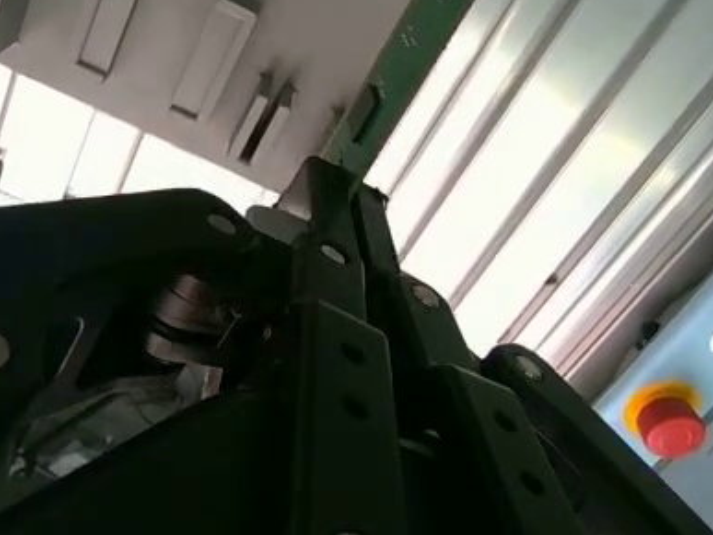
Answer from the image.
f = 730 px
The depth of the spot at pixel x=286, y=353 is 9.6 centimeters.
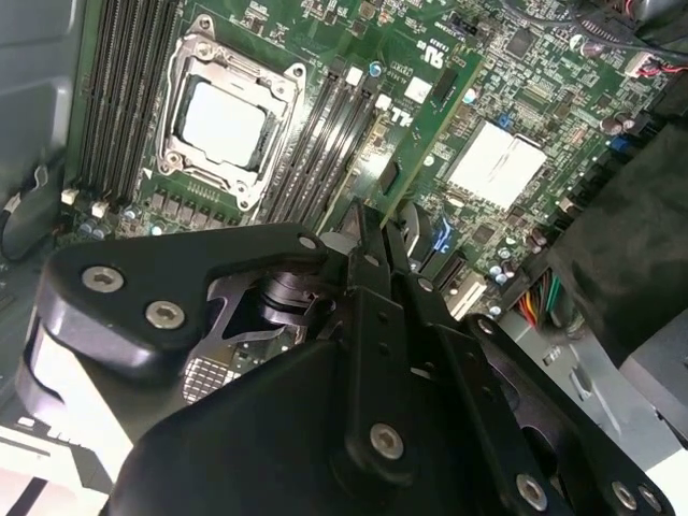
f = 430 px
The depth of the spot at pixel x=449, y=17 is 22.4 centimeters.
